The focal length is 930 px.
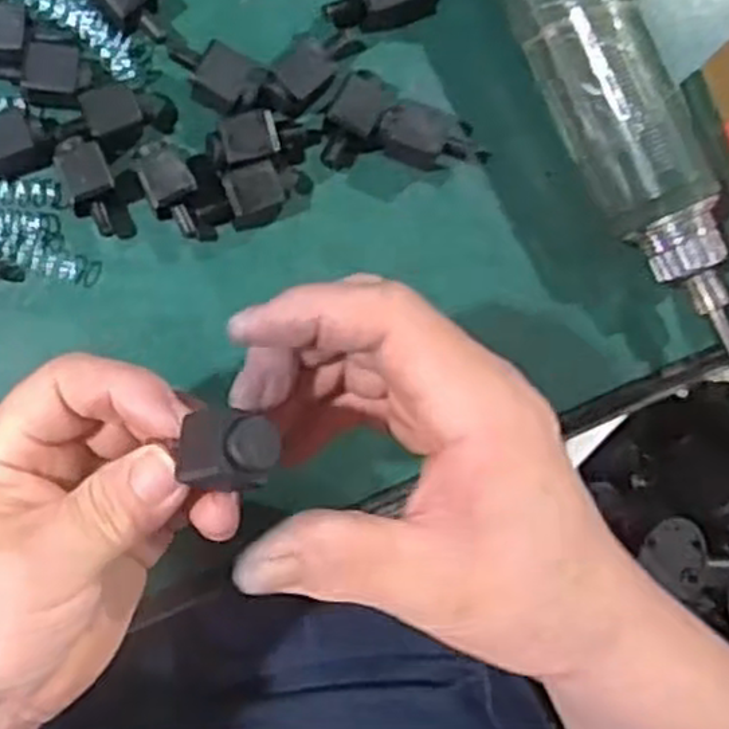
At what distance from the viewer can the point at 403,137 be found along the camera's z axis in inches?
14.52

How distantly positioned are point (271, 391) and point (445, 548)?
0.213ft

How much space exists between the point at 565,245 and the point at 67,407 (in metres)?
0.23

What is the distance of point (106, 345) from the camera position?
1.170 ft

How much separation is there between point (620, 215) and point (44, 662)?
26.2cm

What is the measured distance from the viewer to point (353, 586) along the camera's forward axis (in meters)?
0.23

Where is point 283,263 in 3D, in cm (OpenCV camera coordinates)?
(-3.3, -4.0, 37.3)

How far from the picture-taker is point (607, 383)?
393 mm

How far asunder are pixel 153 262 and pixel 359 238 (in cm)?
8.2

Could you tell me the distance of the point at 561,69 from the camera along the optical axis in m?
0.37

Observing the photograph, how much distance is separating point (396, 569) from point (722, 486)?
0.90 meters

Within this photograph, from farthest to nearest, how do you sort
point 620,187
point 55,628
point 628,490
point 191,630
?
point 628,490 → point 191,630 → point 620,187 → point 55,628

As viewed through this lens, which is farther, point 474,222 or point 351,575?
point 474,222

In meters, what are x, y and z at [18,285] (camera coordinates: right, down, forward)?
(-0.135, -0.031, 0.350)

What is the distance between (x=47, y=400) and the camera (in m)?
0.26

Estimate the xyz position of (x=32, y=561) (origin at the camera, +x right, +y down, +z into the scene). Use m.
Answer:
(-0.091, 0.054, 0.245)

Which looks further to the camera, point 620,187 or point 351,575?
point 620,187

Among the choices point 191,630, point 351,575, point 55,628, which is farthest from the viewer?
point 191,630

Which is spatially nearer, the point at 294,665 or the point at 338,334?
the point at 338,334

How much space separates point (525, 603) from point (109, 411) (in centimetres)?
12.3

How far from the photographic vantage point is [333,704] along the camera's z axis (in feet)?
1.50

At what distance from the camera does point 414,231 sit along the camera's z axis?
0.38 m

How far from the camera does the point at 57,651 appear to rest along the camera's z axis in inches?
10.30
